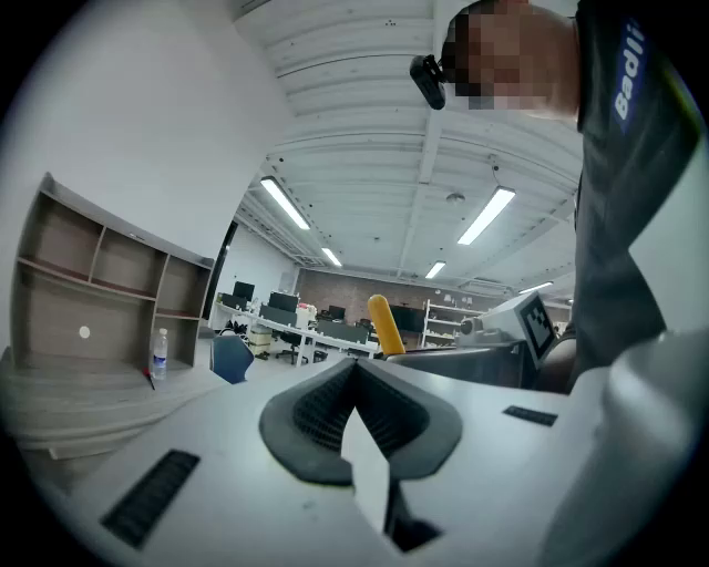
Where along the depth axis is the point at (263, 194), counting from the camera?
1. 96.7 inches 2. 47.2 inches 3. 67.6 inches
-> 1.
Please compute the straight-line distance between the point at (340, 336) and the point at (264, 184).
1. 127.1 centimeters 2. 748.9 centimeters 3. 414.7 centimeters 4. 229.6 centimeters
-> 4.
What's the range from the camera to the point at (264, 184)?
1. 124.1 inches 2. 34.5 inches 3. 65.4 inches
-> 3.
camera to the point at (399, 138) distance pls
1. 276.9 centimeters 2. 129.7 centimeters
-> 2.
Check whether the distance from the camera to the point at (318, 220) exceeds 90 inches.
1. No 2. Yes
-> 2.
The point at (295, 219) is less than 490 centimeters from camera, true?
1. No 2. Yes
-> 2.
